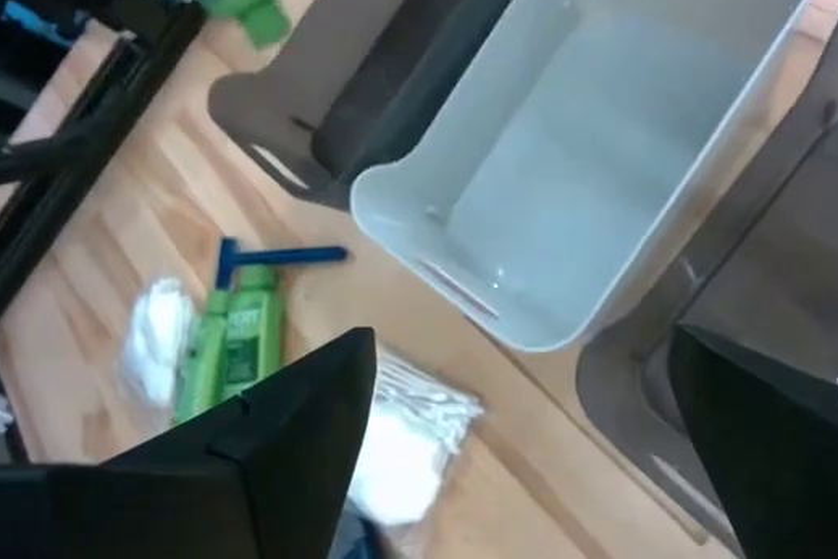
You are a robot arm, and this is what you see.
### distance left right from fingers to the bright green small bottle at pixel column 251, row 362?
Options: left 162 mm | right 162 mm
left 162 mm

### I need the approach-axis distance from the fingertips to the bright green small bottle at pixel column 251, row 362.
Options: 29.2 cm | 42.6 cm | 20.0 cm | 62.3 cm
20.0 cm

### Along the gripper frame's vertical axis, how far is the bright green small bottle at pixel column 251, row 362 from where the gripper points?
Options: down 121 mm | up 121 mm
down 121 mm

